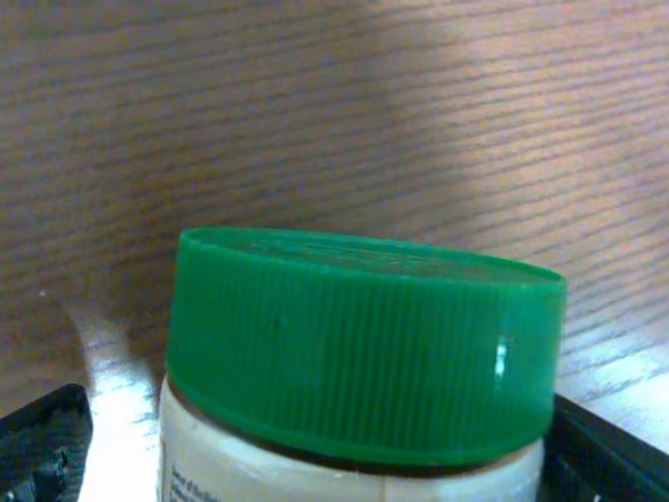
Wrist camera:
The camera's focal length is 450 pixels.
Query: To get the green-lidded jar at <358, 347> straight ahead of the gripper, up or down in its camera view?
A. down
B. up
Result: B
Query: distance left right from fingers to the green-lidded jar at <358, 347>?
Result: 0.9 centimetres to the right
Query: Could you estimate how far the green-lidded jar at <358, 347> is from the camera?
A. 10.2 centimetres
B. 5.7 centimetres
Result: B
